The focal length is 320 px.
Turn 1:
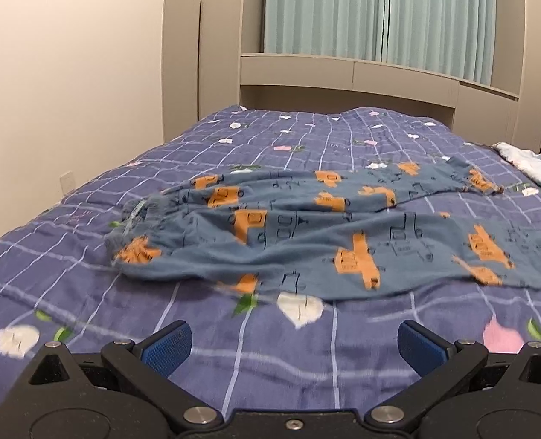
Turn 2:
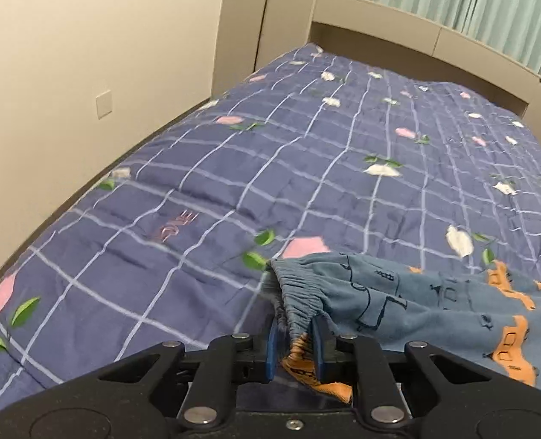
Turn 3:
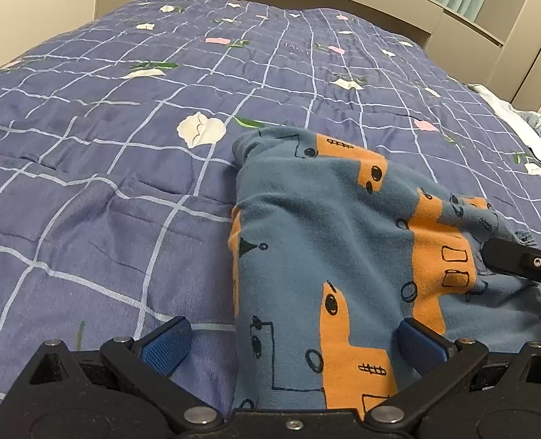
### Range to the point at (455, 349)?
8.3 centimeters.

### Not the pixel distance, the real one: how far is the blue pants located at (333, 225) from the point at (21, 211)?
18.5 centimeters.

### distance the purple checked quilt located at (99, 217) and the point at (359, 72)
49.5 centimeters.

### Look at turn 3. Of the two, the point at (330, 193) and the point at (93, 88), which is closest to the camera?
The point at (330, 193).

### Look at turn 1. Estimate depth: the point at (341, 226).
35.7 centimeters.

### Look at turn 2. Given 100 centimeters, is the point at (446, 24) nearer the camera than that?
No.

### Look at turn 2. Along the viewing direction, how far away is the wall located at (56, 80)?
82.1 centimeters.

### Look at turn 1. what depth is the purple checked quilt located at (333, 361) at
19.8 centimeters.

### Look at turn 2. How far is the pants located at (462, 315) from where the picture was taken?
20.1 centimeters.

